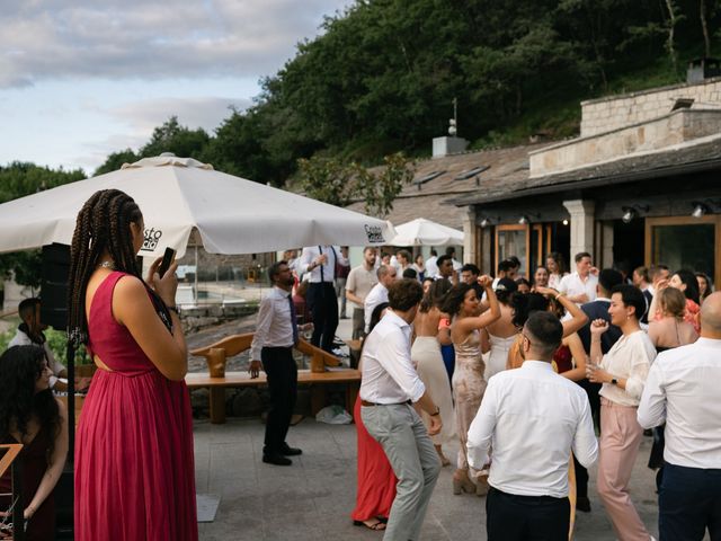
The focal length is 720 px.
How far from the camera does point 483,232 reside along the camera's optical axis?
21328 mm

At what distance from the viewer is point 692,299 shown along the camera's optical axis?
24.5 feet

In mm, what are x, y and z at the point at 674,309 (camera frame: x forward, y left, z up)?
(5930, -2585, -320)

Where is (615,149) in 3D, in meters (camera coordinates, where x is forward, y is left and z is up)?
(18.06, -6.40, 3.04)

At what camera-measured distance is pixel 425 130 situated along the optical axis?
59188mm

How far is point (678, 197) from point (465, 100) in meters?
44.5

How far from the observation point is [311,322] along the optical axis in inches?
553

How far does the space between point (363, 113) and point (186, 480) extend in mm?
61084

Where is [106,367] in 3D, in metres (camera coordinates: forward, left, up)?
(2.87, 1.01, -0.39)

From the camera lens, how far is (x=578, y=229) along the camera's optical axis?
51.4 feet

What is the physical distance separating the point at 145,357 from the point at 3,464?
2.48 feet

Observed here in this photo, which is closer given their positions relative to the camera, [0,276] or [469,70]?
[0,276]

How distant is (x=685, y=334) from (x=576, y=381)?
1.02m

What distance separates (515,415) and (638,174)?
10.6m

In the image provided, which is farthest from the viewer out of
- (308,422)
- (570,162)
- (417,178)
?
(417,178)

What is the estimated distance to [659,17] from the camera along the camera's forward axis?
168 feet

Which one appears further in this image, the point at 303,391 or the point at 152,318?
the point at 303,391

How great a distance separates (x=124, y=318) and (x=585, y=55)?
175 feet

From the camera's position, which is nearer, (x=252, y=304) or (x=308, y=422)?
(x=308, y=422)

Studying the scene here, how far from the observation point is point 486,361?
7.52 metres

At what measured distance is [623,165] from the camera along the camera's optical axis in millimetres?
15453

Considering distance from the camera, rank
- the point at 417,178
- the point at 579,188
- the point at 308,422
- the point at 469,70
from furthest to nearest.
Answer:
1. the point at 469,70
2. the point at 417,178
3. the point at 579,188
4. the point at 308,422

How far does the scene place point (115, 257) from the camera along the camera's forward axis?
9.45 feet
